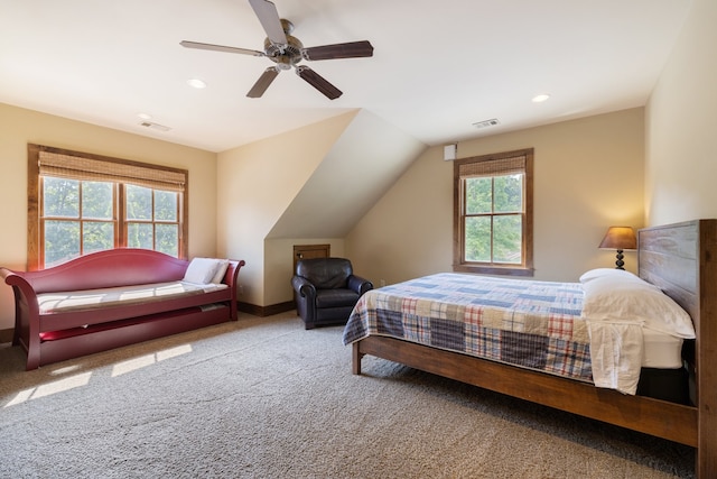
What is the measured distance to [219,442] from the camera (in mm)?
1734

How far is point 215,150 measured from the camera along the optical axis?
5.10m

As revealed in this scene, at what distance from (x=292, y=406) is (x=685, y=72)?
357cm

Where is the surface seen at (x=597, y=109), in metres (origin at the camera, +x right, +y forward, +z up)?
(2.75, 3.40, 1.49)

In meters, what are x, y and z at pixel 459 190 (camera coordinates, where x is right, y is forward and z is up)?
(1.54, 4.49, 0.75)

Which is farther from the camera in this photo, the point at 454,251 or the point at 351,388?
the point at 454,251

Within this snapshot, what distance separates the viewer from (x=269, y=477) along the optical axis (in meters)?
1.48

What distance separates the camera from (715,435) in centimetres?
136

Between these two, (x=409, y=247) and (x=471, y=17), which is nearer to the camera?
(x=471, y=17)

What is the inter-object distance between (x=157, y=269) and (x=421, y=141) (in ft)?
14.3

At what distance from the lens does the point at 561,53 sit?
7.71ft

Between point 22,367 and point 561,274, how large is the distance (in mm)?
5798

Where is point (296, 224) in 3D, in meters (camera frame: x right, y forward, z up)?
(-0.96, 4.59, 0.23)

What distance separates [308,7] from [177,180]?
378 cm

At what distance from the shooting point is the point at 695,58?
6.06 feet

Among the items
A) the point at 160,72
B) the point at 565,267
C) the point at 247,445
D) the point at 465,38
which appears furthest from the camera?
the point at 565,267

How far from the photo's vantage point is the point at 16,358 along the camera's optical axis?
9.43ft

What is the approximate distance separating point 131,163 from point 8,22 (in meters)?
2.34

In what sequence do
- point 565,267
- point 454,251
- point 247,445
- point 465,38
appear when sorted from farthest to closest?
1. point 454,251
2. point 565,267
3. point 465,38
4. point 247,445

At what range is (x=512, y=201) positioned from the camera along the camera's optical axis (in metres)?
4.18

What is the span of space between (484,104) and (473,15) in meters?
1.48

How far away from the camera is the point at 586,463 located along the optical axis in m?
1.57

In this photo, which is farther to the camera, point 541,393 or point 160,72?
point 160,72
